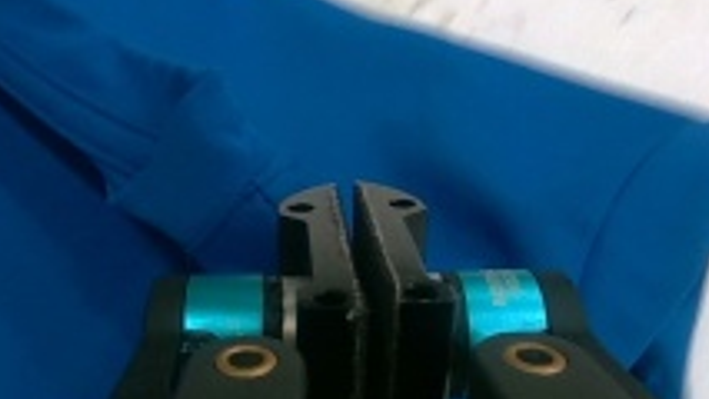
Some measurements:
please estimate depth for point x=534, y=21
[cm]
Somewhere near 23.1 cm.

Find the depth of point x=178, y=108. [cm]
Roughly 15.5 cm.

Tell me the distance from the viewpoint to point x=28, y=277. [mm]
It's about 152 mm away.

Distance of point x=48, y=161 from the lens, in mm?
Close to 172 mm.

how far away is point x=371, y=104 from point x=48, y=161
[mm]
Estimated: 83 mm.

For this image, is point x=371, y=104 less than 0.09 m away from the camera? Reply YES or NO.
NO.

